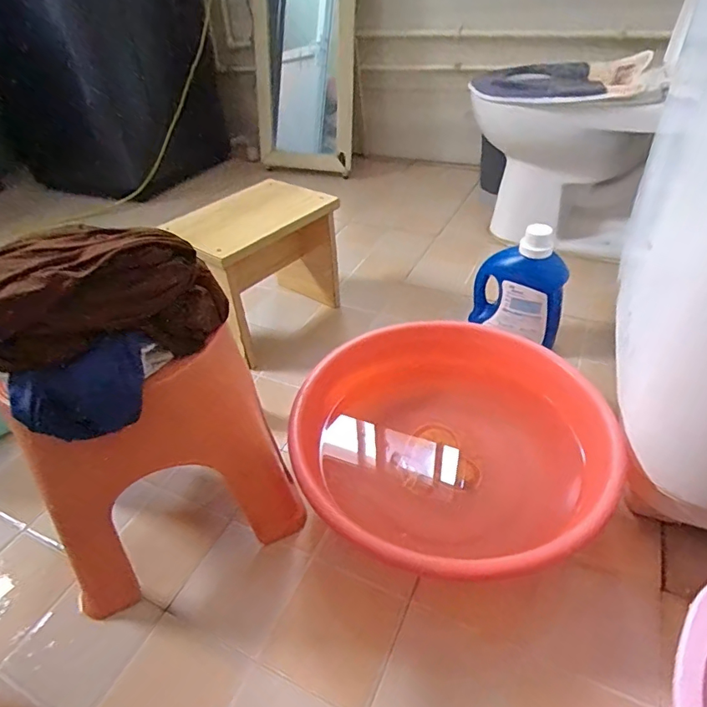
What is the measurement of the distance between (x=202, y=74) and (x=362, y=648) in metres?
2.16

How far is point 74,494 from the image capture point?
55.0 cm

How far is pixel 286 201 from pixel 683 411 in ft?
2.65

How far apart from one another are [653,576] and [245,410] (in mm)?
598

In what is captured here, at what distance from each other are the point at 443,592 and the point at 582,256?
1066 mm

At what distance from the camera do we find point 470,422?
826 millimetres

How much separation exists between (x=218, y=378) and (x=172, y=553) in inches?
12.35

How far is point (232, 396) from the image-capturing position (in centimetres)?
64.0

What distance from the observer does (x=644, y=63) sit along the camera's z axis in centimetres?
120.0

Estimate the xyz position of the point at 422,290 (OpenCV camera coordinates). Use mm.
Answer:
(199, -182, 1411)

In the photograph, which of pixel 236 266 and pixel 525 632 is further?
pixel 236 266

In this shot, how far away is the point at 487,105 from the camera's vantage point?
126.9 centimetres

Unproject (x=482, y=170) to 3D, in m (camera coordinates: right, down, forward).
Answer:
(0.477, -0.675, 1.810)

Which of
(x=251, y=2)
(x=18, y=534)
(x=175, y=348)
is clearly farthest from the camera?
(x=251, y=2)

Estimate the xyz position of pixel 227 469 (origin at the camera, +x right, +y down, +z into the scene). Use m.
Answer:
(-0.174, 0.160, 0.677)

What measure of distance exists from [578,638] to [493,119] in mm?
1188

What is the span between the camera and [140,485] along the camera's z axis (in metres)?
0.82

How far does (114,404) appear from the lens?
518 millimetres

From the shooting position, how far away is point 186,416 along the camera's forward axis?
1.934 feet

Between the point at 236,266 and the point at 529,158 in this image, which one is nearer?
the point at 236,266

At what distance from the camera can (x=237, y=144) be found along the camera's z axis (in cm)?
196.5

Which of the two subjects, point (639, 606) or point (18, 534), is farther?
point (18, 534)

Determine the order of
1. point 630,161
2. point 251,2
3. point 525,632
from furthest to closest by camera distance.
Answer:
point 251,2
point 630,161
point 525,632
